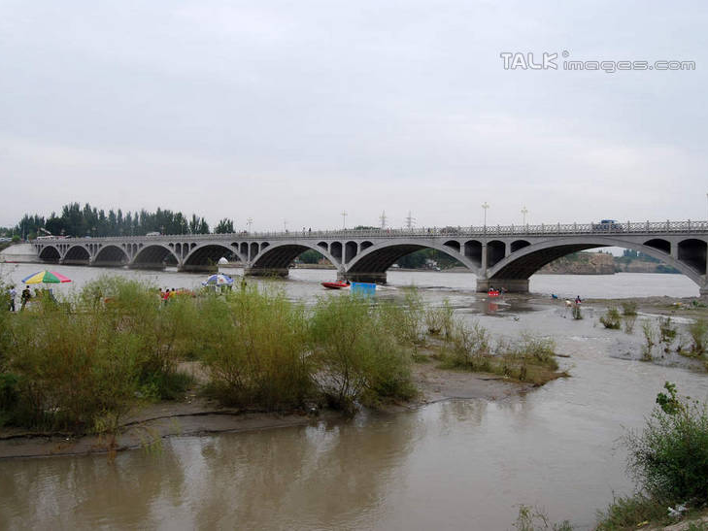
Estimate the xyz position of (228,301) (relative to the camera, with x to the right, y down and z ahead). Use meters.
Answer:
(-3.48, 1.00, 15.21)

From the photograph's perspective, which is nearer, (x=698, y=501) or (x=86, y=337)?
(x=698, y=501)

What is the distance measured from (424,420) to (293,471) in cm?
493

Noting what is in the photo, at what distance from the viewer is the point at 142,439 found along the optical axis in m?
12.5

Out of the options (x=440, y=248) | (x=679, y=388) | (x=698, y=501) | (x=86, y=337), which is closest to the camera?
(x=698, y=501)

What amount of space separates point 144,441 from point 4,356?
3.88 m

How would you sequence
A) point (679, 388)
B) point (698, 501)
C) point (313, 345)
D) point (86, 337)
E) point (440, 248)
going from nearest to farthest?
point (698, 501) → point (86, 337) → point (313, 345) → point (679, 388) → point (440, 248)

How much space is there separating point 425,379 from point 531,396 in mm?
3668

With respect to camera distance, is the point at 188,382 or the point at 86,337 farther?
the point at 188,382

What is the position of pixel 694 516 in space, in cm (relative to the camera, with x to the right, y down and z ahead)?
(519, 383, 839)

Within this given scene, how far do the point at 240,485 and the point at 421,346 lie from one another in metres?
15.8

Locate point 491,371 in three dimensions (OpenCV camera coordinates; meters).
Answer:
(5.42, 4.16, 21.60)

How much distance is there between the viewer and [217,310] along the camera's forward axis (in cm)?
1542

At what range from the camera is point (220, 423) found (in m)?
14.5

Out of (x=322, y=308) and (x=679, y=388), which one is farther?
(x=679, y=388)

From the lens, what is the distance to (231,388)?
15.2m

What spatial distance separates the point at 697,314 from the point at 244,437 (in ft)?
142

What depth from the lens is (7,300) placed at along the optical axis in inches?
528

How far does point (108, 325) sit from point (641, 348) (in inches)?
983

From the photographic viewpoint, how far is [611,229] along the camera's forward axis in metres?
58.4

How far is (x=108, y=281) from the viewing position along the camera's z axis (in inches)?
667

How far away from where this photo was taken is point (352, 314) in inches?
612

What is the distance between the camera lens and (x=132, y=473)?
11.6 meters
